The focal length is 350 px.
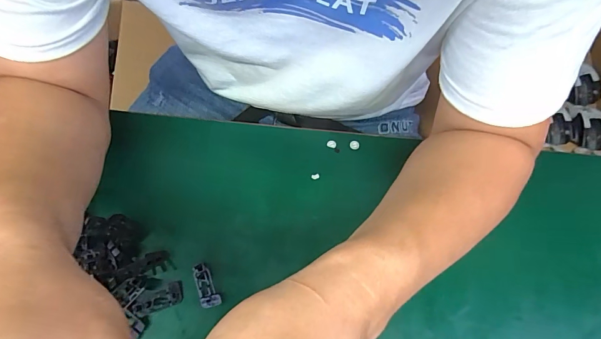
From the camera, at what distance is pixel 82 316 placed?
15.4 cm

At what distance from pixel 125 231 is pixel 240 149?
147mm

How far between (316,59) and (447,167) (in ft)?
0.579

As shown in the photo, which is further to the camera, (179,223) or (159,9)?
(179,223)

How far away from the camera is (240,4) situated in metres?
0.316

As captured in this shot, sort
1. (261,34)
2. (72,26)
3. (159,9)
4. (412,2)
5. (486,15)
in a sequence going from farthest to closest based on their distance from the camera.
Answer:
(261,34) → (159,9) → (72,26) → (412,2) → (486,15)

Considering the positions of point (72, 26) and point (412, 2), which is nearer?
point (412, 2)

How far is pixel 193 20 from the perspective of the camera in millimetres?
338

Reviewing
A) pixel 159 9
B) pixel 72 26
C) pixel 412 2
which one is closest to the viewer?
pixel 412 2

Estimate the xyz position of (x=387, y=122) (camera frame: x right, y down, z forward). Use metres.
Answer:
(0.129, -0.069, 0.524)

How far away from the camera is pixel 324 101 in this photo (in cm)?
38.4

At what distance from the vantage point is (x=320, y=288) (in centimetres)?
17.0

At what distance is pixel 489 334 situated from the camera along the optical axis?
33.0 centimetres

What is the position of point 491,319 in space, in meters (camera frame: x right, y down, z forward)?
(0.182, 0.142, 0.335)

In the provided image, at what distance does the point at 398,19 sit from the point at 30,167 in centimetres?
28.3

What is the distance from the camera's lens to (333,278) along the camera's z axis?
0.575 ft

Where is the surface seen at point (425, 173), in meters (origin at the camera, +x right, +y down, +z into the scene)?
(0.096, 0.003, 0.270)

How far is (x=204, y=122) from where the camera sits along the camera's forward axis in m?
0.422

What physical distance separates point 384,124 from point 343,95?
0.178 metres

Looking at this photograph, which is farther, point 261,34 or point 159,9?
point 261,34

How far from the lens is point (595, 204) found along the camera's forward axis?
1.259 ft

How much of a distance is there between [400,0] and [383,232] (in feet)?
0.570
